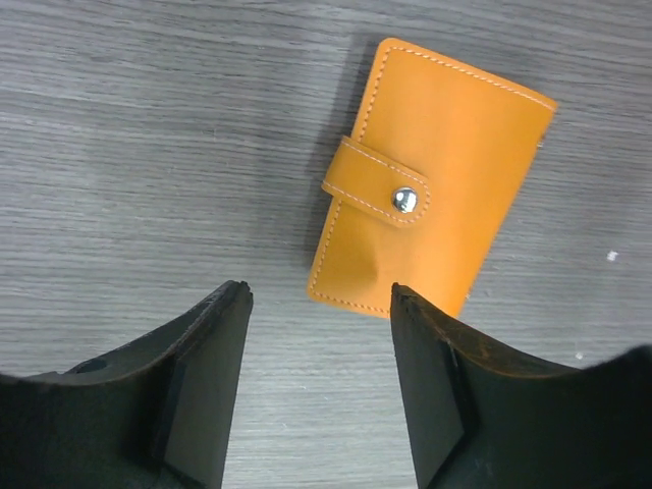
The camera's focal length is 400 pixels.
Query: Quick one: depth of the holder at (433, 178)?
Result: Roughly 15.2 cm.
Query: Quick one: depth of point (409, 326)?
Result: Roughly 11.7 cm.
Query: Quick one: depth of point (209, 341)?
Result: Roughly 9.8 cm.
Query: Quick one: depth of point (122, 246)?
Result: Roughly 16.1 cm.
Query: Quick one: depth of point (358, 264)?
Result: Roughly 16.2 cm.
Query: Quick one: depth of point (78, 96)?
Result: Roughly 14.0 cm.
